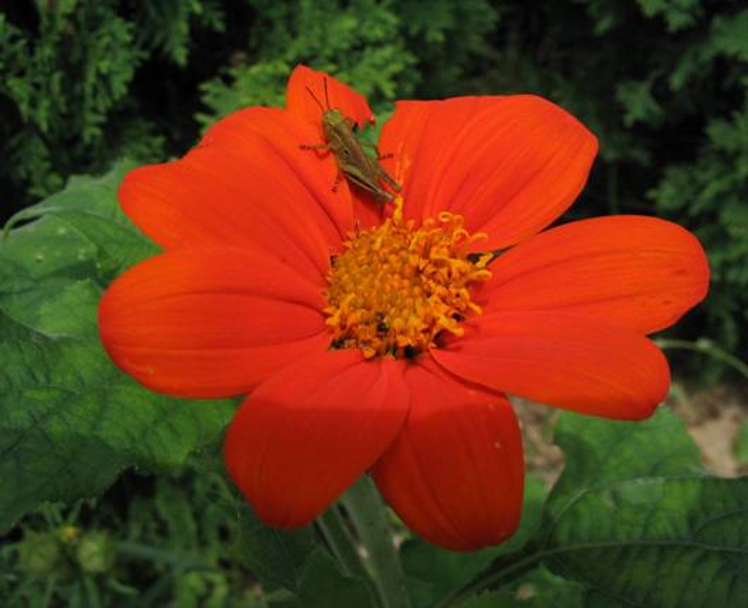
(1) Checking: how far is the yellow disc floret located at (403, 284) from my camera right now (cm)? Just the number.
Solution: 16.5
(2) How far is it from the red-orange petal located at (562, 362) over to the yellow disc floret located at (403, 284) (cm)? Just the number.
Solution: 2.9
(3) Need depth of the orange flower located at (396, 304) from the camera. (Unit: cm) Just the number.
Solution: 16.2
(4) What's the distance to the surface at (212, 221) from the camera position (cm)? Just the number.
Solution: 15.3
